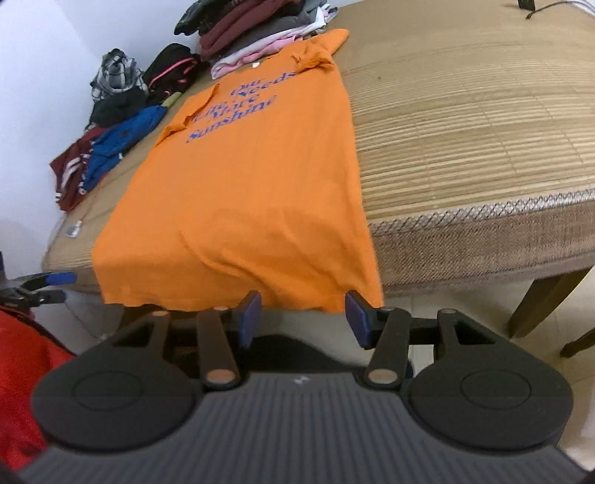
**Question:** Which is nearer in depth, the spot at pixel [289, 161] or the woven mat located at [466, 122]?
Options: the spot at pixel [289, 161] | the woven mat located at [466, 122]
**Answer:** the woven mat located at [466, 122]

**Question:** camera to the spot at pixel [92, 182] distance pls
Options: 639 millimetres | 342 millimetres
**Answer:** 639 millimetres

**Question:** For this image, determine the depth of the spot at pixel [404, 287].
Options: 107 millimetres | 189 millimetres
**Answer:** 189 millimetres

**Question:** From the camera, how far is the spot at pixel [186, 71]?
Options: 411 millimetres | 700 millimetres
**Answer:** 700 millimetres

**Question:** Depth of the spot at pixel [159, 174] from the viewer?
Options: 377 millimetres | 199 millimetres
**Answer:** 377 millimetres

